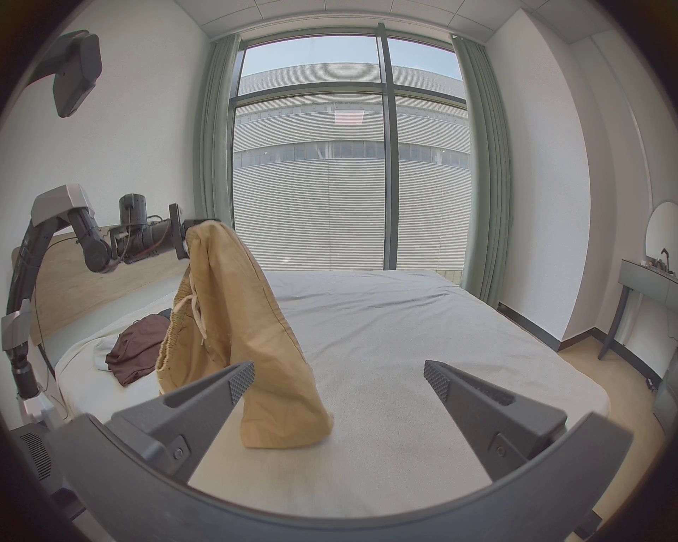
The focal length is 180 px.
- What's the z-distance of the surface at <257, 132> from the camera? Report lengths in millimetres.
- 1325 millimetres
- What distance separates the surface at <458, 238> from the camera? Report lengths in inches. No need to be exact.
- 56 inches
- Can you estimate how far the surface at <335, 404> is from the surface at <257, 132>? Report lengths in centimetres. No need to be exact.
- 198 centimetres
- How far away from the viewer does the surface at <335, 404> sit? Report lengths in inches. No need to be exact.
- 14 inches
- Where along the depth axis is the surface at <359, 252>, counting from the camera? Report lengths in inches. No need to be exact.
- 63 inches
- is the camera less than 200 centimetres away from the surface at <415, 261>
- yes
